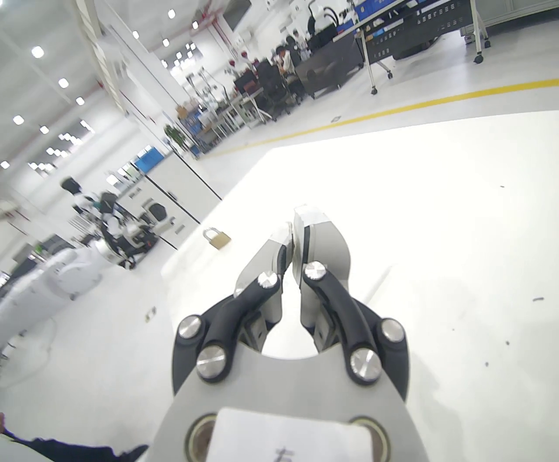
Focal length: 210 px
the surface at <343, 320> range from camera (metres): 0.07
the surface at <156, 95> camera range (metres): 4.64
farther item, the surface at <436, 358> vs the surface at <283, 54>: surface at <283, 54>
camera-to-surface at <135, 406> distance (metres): 1.35
